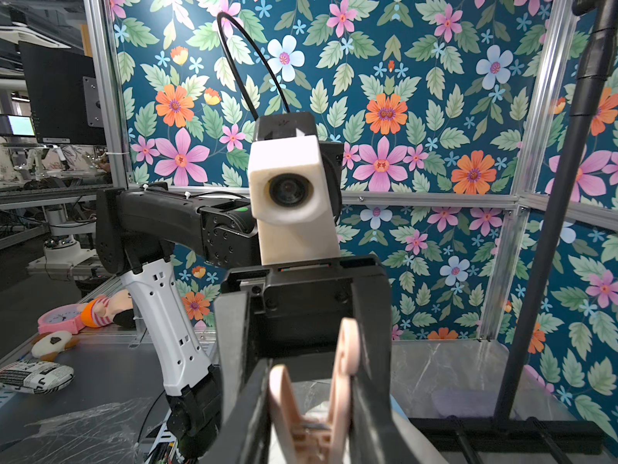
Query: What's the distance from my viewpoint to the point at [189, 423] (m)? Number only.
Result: 0.424
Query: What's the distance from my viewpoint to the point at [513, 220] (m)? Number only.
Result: 0.702
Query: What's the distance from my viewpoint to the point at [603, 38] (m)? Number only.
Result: 0.317
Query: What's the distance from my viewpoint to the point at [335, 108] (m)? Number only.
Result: 0.623
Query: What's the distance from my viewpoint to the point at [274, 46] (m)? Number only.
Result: 0.578
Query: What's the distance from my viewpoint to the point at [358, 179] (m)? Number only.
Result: 0.674
